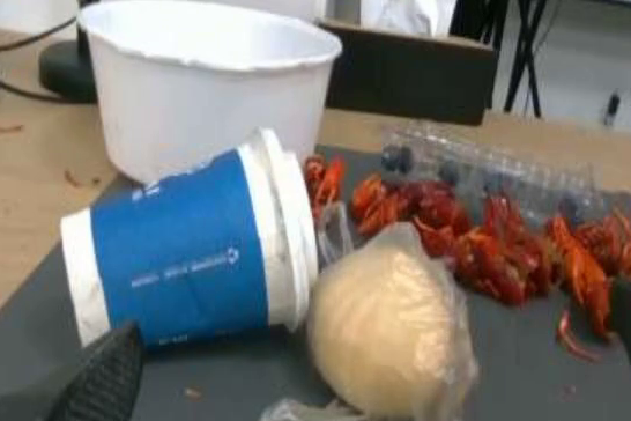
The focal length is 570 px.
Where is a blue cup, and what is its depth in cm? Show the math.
Pixel: (187, 245)
Endpoints: (65, 278), (313, 222)
Span in pixels = sqrt((313 - 65)**2 + (278 - 222)**2) = 254 px
Actual span ~ 12.6 cm
Depth = focal length * actual span / span in pixels = 570 * 12.6 / 254 = 28.3 cm
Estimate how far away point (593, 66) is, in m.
2.682
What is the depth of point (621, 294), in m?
0.121
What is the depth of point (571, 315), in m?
0.394
